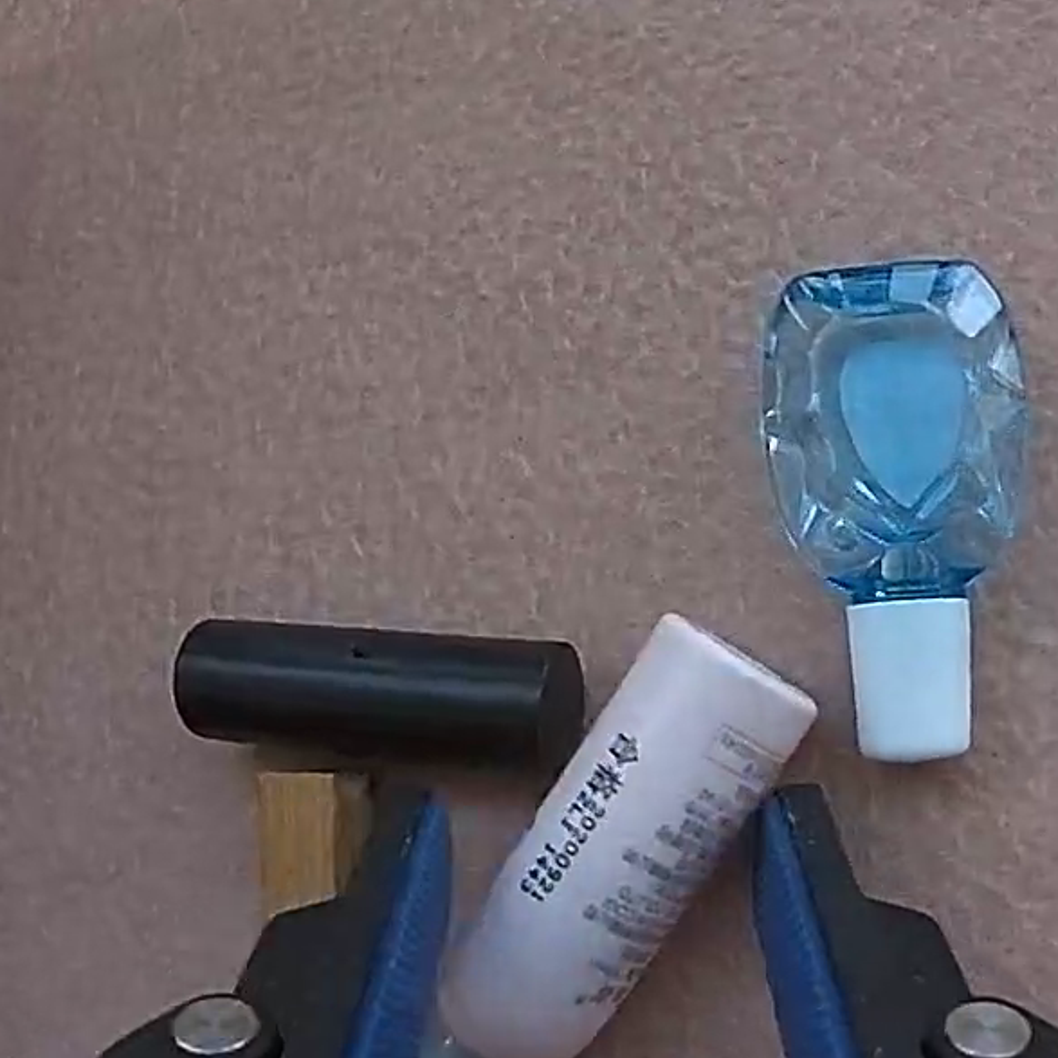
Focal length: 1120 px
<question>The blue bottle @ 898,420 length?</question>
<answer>5.5 cm</answer>
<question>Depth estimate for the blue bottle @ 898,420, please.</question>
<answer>11.8 cm</answer>
